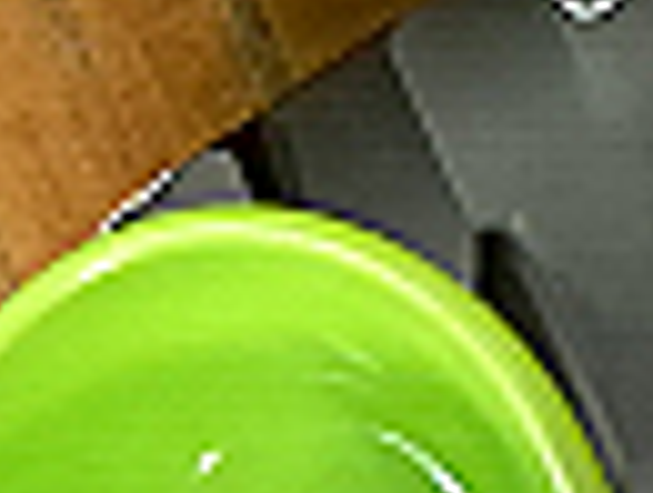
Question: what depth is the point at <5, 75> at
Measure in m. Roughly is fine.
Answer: Close to 1.35 m.

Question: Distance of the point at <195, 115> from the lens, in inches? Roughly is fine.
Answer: It's roughly 47 in from the lens.

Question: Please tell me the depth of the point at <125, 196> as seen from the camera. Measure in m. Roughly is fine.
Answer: About 1.29 m from the camera.

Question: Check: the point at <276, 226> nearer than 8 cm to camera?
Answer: No.

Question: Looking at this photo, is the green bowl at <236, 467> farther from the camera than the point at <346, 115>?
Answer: No.

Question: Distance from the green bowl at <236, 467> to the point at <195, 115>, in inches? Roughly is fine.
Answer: roughly 40 in

